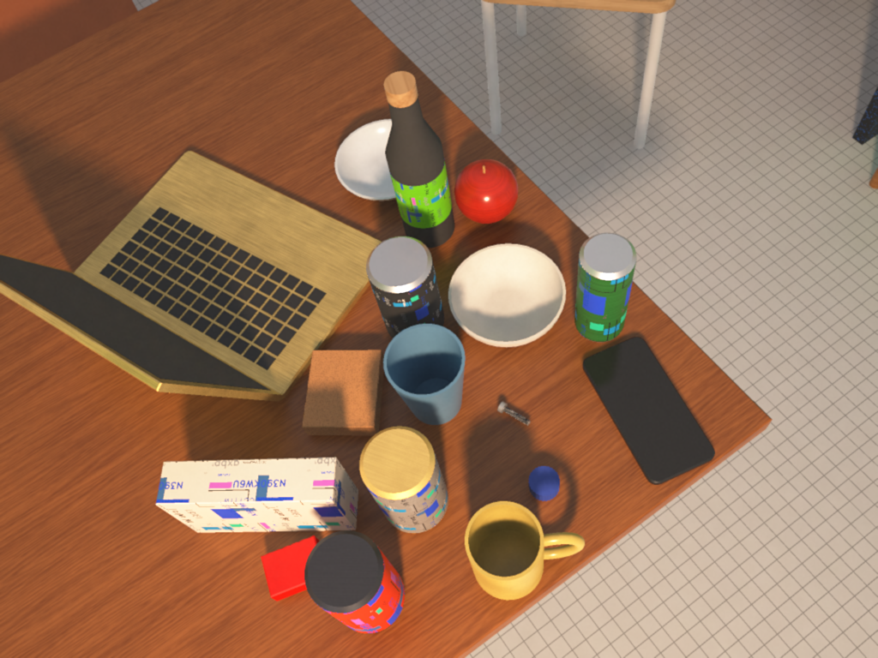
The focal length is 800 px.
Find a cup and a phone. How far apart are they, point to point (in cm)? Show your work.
Cup: pixel (427, 371), depth ≈ 83.5 cm
Phone: pixel (647, 410), depth ≈ 79.9 cm
Difference in the image plane ≈ 22.5 cm
Depth difference = 83.5 - 79.9 = 3.6 cm
Distance = sqrt(difference in the image plane^2 + depth difference^2) = sqrt(22.5^2 + 3.6^2) = 22.8 cm
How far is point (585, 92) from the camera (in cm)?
219.5
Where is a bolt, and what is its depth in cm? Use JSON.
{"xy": [512, 413], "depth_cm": 81.5}
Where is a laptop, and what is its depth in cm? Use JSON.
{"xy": [206, 285], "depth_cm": 92.9}
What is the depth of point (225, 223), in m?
0.97
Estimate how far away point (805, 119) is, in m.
2.06
